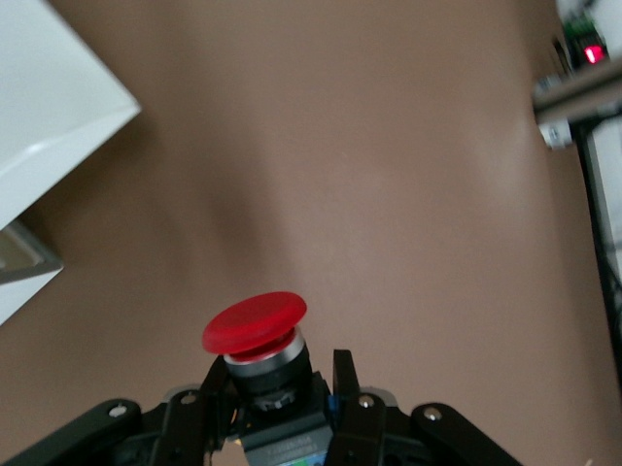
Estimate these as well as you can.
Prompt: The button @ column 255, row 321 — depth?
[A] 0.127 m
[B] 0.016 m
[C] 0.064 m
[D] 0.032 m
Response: A

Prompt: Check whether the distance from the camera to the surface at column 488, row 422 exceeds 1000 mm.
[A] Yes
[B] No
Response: B

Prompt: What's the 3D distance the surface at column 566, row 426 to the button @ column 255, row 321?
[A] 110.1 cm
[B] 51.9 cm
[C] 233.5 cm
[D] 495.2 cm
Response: B

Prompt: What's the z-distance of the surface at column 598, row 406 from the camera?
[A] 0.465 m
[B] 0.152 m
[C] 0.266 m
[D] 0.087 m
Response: A

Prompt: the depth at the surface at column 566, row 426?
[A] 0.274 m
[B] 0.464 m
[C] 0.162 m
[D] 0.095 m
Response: B

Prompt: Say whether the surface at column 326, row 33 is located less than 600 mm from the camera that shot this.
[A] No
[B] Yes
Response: B

